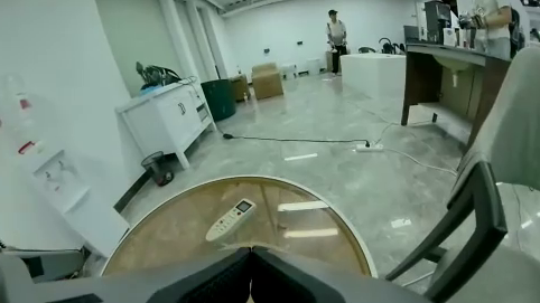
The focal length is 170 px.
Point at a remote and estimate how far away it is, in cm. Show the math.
Position in the image: (231, 219)
Endpoints: (209, 242), (251, 200)
Size in pixels = sqrt((251 - 209)**2 + (242 - 200)**2) = 59 px
Actual size ~ 12.8 cm
Distance = focal length * actual size / size in pixels = 170 * 12.8 / 59 = 36.9 cm
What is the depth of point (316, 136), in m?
1.527
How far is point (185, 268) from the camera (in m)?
0.076
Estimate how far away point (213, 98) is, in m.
2.496
